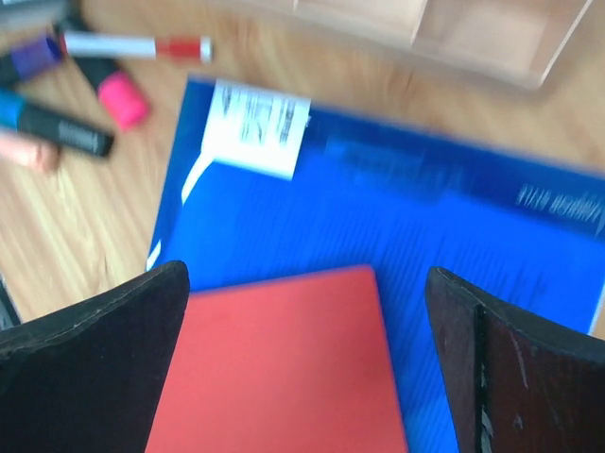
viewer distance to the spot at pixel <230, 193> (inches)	12
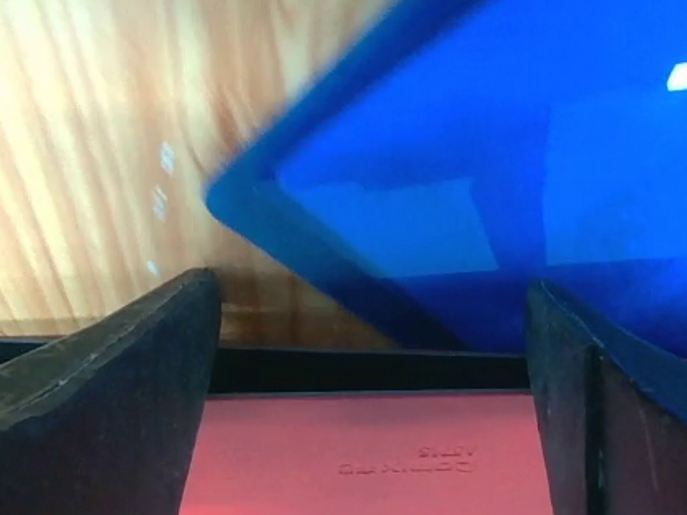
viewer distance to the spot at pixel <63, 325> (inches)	6
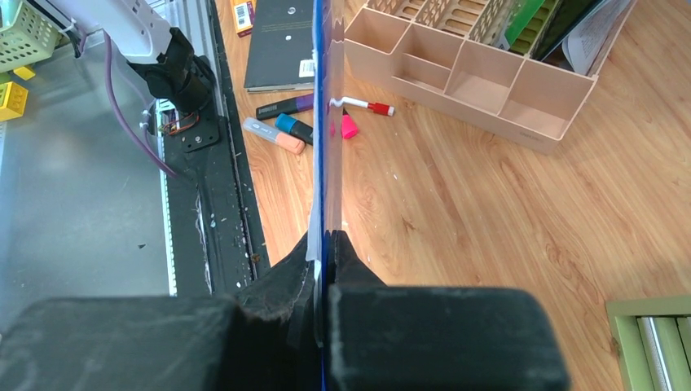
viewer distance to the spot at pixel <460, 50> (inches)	18
